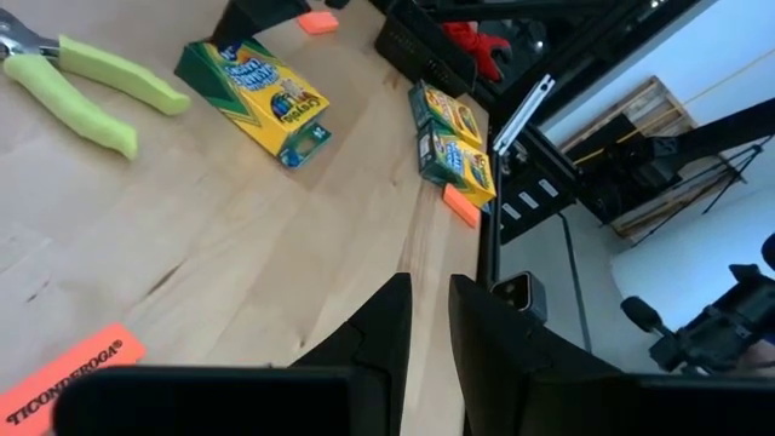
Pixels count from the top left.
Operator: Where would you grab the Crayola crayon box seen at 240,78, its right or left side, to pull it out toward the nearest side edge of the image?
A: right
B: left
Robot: B
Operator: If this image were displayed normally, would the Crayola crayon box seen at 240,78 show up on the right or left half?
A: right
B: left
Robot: B
